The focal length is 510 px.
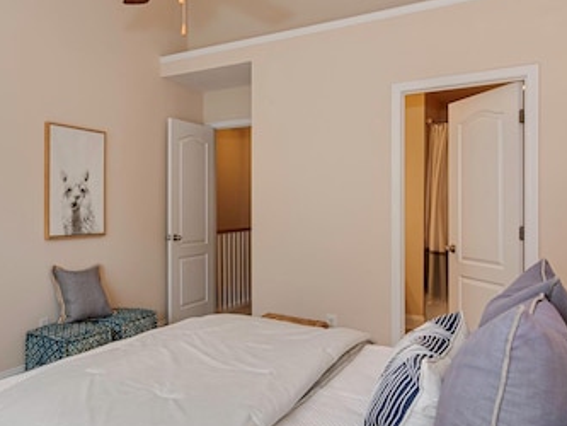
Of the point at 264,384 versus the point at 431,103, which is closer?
the point at 264,384

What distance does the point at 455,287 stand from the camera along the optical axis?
391 cm

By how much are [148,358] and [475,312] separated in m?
2.55

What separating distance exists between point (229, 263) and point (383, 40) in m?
3.08

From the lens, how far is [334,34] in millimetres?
3679

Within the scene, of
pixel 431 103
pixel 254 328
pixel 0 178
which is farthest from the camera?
pixel 431 103

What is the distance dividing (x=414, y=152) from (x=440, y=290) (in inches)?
65.7

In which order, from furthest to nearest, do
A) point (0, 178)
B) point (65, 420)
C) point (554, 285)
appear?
point (0, 178), point (554, 285), point (65, 420)

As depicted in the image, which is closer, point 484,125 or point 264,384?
point 264,384

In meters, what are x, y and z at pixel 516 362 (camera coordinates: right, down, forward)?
(0.41, 0.27, 1.05)

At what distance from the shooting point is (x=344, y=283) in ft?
12.1

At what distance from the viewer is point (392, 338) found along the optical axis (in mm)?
3544

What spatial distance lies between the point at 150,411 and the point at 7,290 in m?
2.31

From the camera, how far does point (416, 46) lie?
11.3ft

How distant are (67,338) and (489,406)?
8.71 feet

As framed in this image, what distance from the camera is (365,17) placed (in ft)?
11.7

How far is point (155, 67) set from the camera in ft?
14.1

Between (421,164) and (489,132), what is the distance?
1462 millimetres

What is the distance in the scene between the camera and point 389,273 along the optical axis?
3549 millimetres

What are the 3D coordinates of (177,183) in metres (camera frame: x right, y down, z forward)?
(-0.96, -0.27, 4.48)

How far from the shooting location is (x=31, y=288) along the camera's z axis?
3.25m

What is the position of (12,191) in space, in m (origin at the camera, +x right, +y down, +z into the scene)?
(-1.79, -0.14, 3.11)

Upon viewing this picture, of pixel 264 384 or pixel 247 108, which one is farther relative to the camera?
pixel 247 108
